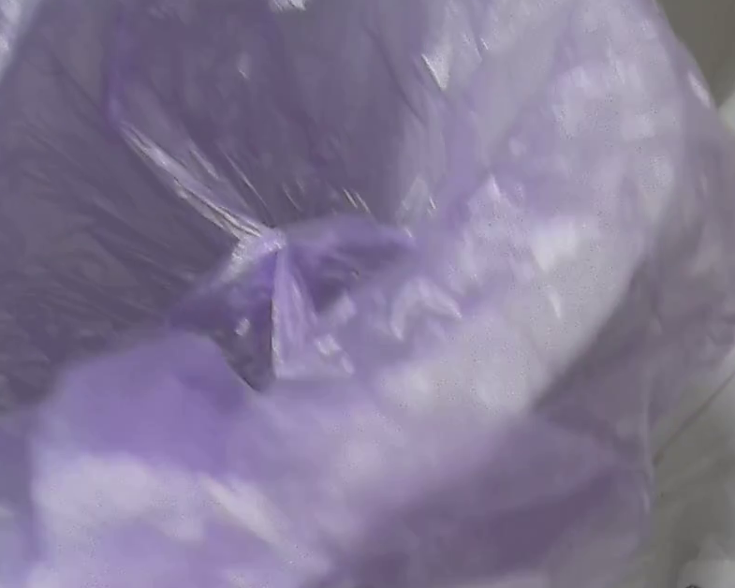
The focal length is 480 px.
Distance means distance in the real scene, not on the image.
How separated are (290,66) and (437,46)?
0.06 meters

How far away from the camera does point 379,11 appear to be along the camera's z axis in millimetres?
152

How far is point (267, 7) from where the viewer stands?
0.17m

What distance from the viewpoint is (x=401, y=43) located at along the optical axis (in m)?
0.15

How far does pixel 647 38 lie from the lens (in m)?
0.08

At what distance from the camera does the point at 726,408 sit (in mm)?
274

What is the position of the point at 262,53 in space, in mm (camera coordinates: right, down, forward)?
(-41, -86, 174)

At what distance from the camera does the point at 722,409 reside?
274mm

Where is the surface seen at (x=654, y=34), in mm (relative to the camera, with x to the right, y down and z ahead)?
(53, -55, 81)

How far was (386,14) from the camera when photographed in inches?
5.94

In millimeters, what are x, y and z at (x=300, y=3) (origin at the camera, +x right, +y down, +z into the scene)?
(-28, -100, 163)

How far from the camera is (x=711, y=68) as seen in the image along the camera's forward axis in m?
0.35

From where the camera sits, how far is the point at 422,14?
0.465 feet
